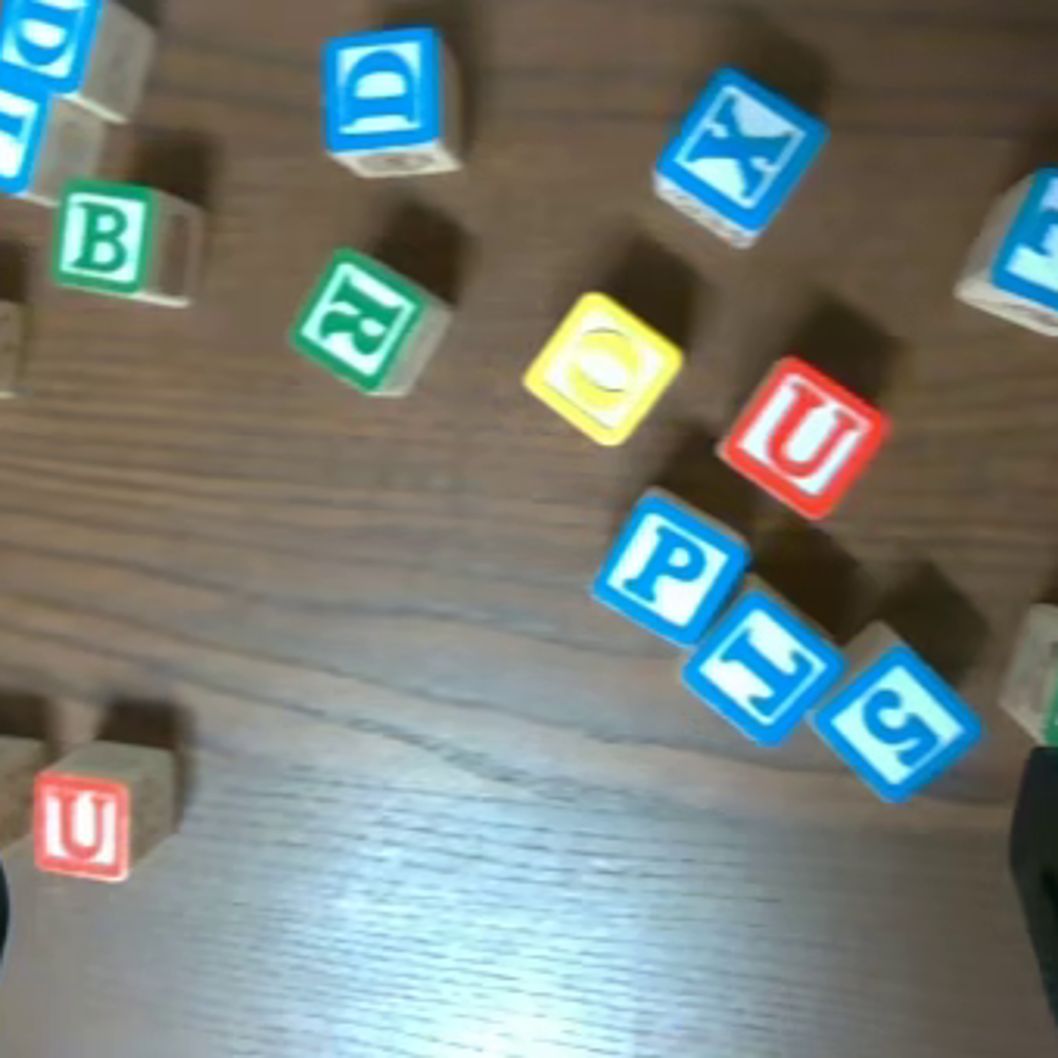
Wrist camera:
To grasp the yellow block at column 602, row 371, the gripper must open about 3 cm.
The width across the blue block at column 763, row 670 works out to 3 cm.
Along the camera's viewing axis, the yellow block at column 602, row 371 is 26 cm out.
